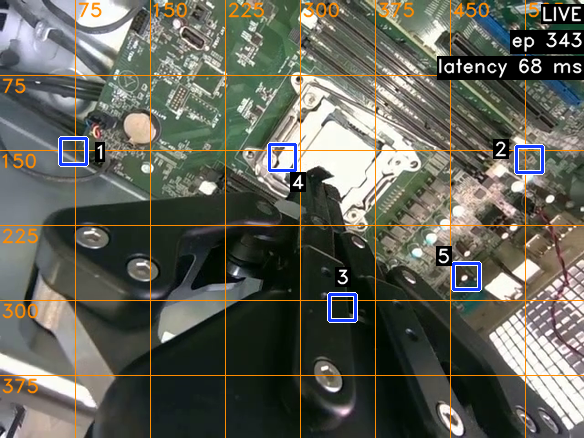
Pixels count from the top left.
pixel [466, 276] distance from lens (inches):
10.8
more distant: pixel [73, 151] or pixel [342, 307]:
pixel [73, 151]
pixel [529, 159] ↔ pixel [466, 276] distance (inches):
3.7
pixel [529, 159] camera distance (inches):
9.6
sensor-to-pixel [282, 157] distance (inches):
9.3
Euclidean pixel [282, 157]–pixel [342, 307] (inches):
6.4
